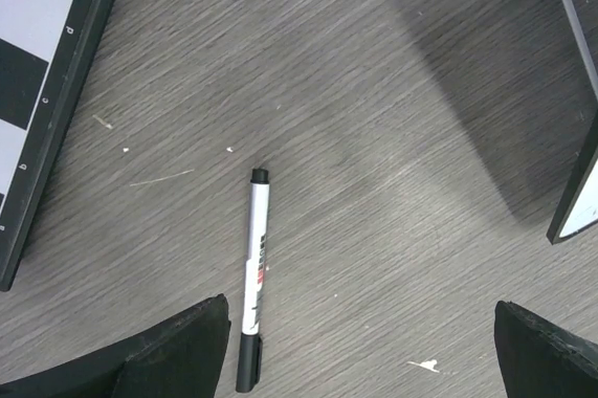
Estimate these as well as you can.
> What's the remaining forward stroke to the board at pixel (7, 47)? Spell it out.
Thirteen centimetres
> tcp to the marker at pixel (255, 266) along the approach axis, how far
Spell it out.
Nine centimetres
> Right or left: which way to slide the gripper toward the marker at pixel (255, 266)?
Left
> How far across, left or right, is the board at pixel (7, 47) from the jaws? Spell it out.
Seventeen centimetres to the left
